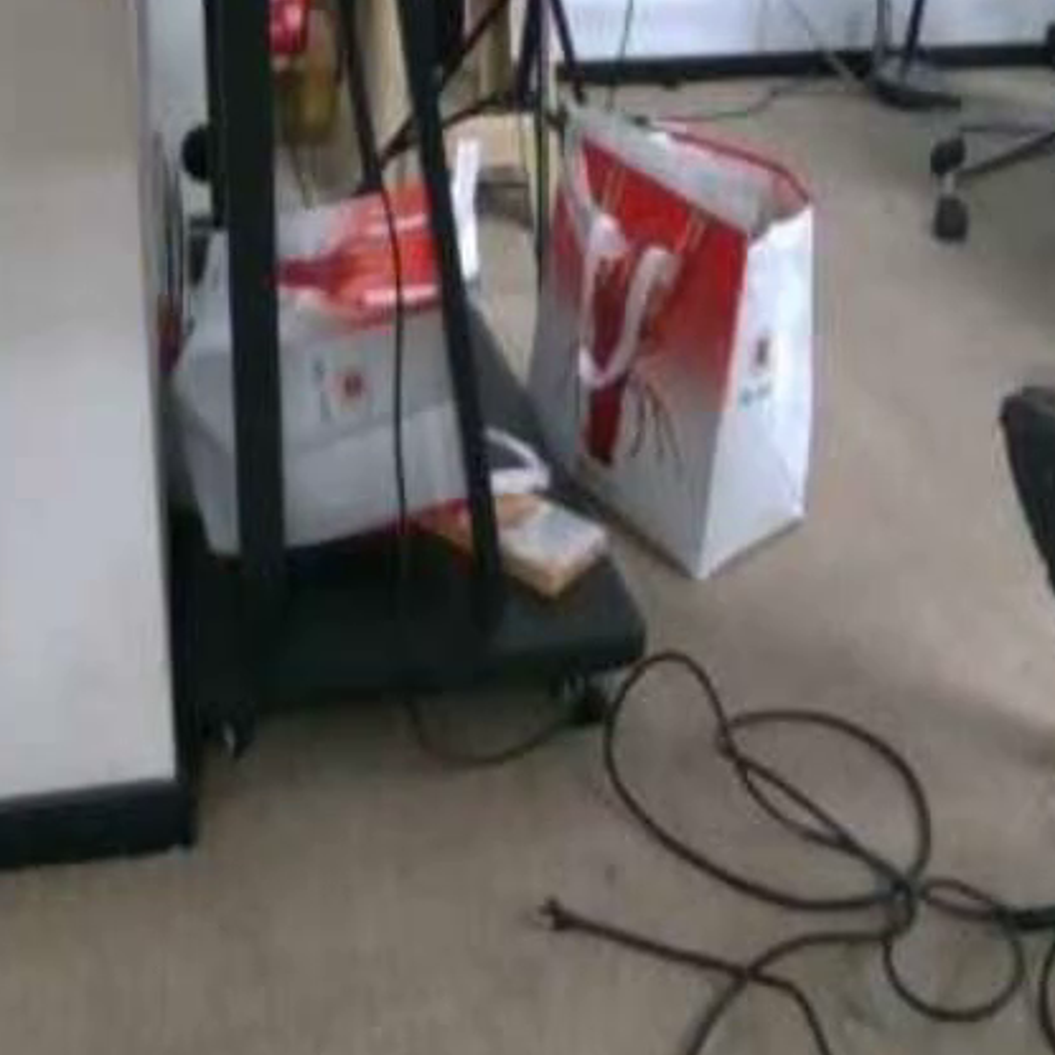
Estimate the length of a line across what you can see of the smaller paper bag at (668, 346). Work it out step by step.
Real size: about 30.9 cm
Opposite edges: (535, 333), (813, 362)
Size in pixels = sqrt((813 - 535)^2 + (362 - 333)^2) = 280 px
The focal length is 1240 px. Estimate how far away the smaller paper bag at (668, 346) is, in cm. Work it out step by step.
Depth = focal length * real size / size in pixels = 1240 * 30.9 / 280 = 136.8 cm
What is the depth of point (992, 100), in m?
2.932
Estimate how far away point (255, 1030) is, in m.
0.851
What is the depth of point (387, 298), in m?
1.123
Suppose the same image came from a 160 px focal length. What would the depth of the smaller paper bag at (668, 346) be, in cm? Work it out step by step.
Depth = focal length * real size / size in pixels = 160 * 30.9 / 280 = 17.7 cm
